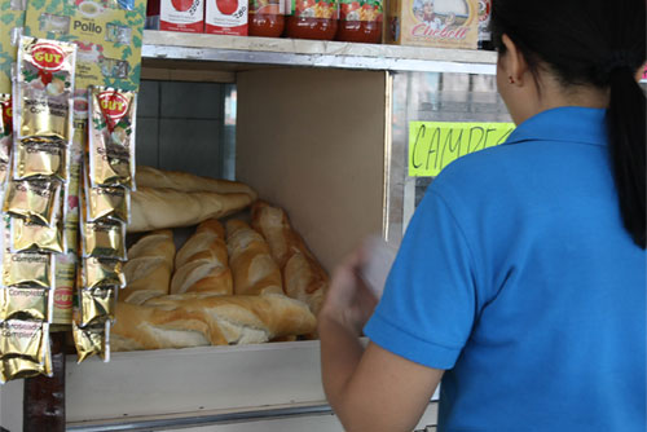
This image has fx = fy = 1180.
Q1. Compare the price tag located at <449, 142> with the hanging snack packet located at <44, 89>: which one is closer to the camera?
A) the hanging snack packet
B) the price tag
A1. A

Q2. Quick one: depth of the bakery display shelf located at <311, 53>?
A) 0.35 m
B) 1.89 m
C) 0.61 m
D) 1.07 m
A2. B

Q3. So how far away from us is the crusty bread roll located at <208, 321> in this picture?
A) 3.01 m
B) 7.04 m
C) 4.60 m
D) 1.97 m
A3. D

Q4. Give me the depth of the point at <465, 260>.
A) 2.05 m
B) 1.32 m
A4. B

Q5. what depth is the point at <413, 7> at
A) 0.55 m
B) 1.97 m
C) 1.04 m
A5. B

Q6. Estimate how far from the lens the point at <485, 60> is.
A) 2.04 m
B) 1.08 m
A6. A

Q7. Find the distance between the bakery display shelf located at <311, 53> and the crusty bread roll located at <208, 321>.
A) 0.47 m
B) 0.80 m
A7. A

